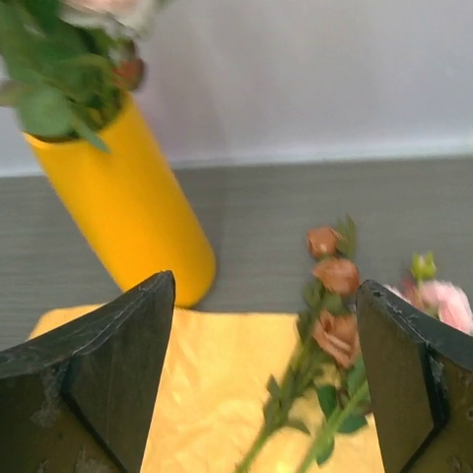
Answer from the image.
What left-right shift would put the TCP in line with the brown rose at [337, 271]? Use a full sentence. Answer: Measured sideways from the fingers, the position of the brown rose at [337, 271] is 7.6 centimeters right.
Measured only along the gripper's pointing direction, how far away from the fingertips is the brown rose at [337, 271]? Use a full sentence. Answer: The axial distance from the jaws to the brown rose at [337, 271] is 19.3 centimeters.
